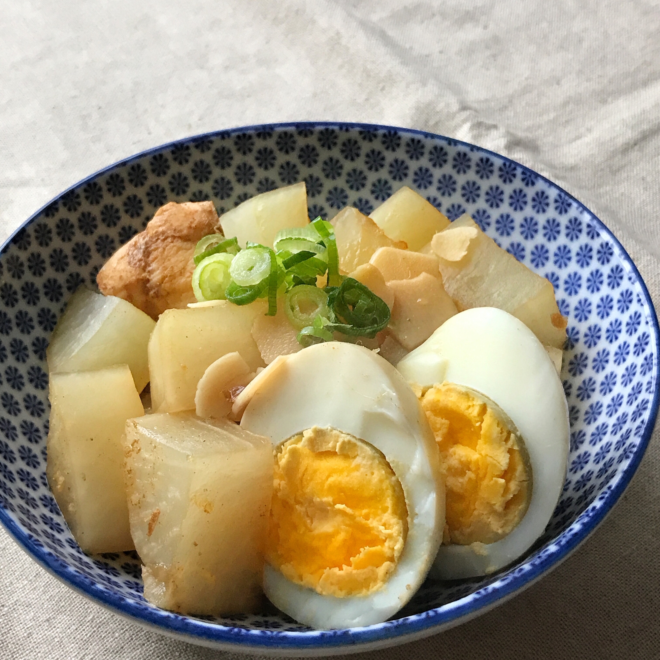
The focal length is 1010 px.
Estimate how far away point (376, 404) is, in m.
0.187
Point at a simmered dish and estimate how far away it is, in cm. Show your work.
Pixel: (308, 408)
Edges: (50, 416), (561, 396)
Apparent size = sqrt((561 - 50)^2 + (416 - 396)^2) = 511 px
Real size: about 10.0 cm
Distance = focal length * real size / apparent size = 1010 * 10.0 / 511 = 19.8 cm
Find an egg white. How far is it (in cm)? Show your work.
Pixel: (377, 423)
Edges: (334, 342), (381, 621)
Apparent size = sqrt((381 - 334)^2 + (621 - 342)^2) = 283 px
Real size: about 5.3 cm
Distance = focal length * real size / apparent size = 1010 * 5.3 / 283 = 18.9 cm
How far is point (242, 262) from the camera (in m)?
0.216
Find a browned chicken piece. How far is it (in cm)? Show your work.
Pixel: (159, 259)
Edges: (124, 299), (210, 202)
Apparent size = sqrt((210 - 124)^2 + (299 - 202)^2) = 130 px
Real size: about 3.0 cm
Distance = focal length * real size / apparent size = 1010 * 3.0 / 130 = 23.3 cm
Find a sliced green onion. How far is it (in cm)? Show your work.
Pixel: (331, 249)
Edges: (320, 215), (338, 285)
Apparent size = sqrt((338 - 320)^2 + (285 - 215)^2) = 72 px
Real size: about 1.6 cm
Distance = focal length * real size / apparent size = 1010 * 1.6 / 72 = 22.4 cm
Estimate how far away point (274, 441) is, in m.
0.193
